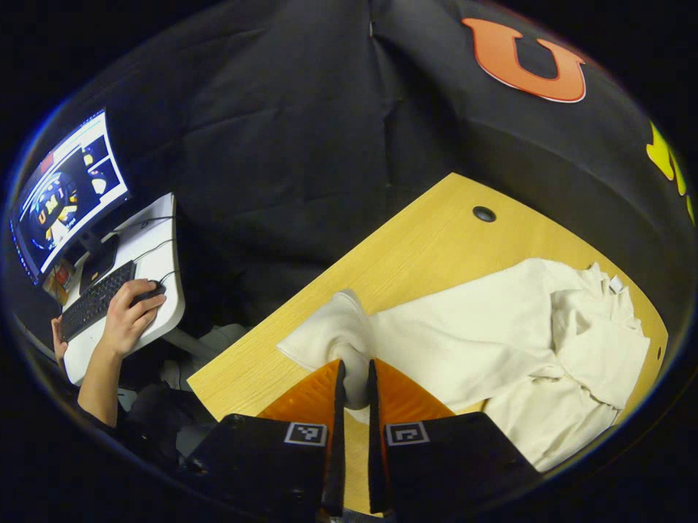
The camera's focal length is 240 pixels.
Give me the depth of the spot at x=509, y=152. 395mm
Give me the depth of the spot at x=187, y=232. 682mm
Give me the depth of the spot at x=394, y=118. 567mm
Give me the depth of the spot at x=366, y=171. 705mm
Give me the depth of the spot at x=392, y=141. 636mm
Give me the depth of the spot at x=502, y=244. 364mm
